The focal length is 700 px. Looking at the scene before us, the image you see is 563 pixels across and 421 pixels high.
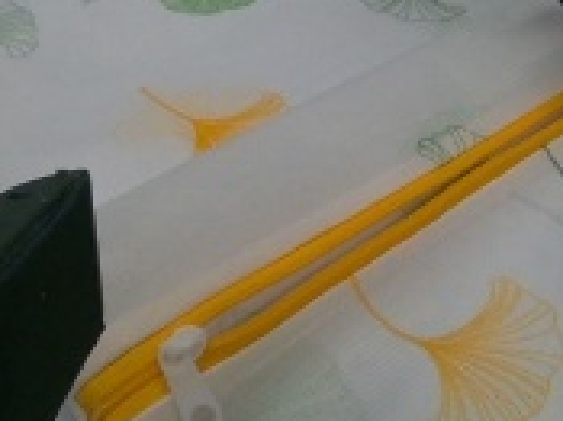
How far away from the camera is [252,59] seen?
25.9cm

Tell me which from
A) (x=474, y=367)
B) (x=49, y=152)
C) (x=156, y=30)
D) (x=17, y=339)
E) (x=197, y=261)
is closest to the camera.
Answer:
(x=17, y=339)

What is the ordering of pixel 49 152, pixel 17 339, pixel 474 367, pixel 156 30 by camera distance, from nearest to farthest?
pixel 17 339 < pixel 474 367 < pixel 49 152 < pixel 156 30

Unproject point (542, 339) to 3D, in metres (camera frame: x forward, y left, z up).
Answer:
(0.176, -0.066, -0.032)

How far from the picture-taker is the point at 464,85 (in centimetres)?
24.6

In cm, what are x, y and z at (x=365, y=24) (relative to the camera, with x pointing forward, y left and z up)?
(27.6, -3.4, 7.5)

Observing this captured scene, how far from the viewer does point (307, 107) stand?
0.24m

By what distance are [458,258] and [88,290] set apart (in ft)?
0.41

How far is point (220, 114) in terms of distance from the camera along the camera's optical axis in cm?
23.8

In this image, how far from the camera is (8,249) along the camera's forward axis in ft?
0.25

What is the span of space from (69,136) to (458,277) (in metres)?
0.13

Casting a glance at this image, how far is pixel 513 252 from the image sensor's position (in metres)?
0.20

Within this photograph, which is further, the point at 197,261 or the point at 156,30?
the point at 156,30

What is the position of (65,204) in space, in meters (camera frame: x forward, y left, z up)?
(0.089, 0.027, 0.001)

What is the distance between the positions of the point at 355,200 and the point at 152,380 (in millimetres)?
79

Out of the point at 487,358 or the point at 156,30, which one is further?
the point at 156,30

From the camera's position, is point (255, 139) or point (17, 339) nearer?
point (17, 339)

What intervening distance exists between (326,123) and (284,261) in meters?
0.06

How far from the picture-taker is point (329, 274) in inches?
7.45

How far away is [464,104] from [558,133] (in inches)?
1.28

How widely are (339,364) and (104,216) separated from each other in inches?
3.23

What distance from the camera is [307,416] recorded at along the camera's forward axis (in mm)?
163

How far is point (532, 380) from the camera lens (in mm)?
168
